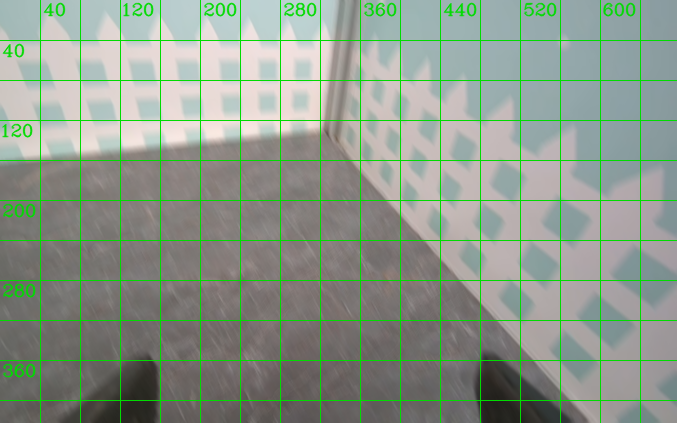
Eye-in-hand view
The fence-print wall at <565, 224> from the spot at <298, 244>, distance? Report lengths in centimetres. Roughly 24.5 cm.
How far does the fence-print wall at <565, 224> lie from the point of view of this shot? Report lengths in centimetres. Roughly 29.9 cm.
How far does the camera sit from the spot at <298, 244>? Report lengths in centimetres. Roughly 35.4 cm.
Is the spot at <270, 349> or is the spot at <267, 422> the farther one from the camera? The spot at <270, 349>.
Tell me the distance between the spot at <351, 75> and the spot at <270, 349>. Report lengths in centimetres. Roughly 43.5 cm.
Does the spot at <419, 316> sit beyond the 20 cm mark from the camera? Yes.
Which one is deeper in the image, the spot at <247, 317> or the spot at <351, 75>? The spot at <351, 75>.
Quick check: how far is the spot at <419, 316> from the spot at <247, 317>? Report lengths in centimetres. Roughly 15.3 cm.
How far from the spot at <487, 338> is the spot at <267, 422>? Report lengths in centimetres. Roughly 19.6 cm.
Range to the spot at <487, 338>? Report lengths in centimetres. Roughly 30.5 cm.
